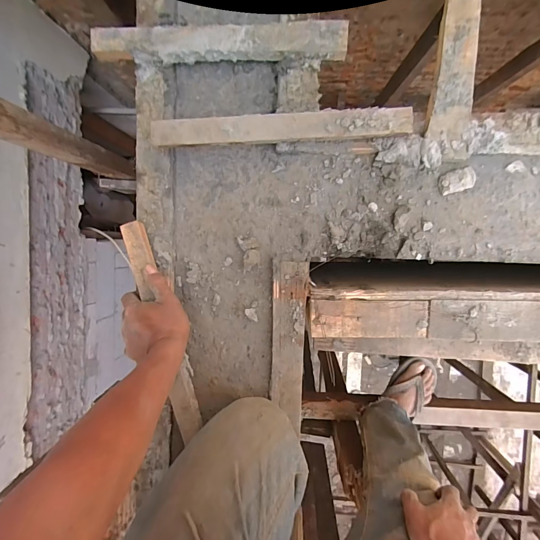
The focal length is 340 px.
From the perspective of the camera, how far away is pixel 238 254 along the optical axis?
0.506 meters

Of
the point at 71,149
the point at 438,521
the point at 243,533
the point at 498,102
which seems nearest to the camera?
the point at 243,533

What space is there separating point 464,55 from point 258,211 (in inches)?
13.21

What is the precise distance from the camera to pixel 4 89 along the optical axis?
119.4 centimetres

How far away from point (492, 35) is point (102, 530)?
2.078m

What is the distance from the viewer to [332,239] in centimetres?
48.6

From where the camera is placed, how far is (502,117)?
1.480 feet

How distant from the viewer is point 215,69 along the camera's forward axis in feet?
1.603

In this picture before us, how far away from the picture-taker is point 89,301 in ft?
6.044

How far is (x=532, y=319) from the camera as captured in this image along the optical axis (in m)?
0.470

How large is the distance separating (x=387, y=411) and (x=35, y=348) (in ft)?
4.884

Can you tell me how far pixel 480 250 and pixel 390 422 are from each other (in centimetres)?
46.8

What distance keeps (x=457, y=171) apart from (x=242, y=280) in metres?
0.344

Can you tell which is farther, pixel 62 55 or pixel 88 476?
pixel 62 55

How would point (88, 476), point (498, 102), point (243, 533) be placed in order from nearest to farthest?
point (88, 476) → point (243, 533) → point (498, 102)

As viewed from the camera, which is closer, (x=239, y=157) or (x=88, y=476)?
(x=88, y=476)

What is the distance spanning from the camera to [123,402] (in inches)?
12.34

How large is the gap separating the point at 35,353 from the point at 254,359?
1425mm

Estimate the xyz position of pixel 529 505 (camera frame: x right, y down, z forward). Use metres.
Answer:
(1.561, 1.420, 2.020)

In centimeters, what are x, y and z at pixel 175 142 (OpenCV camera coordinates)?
(-12.4, -16.8, 44.2)

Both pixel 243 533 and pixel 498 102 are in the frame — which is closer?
pixel 243 533

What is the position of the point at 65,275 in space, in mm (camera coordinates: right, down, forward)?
(-1006, 27, 1646)

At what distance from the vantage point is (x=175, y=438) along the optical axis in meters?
0.522
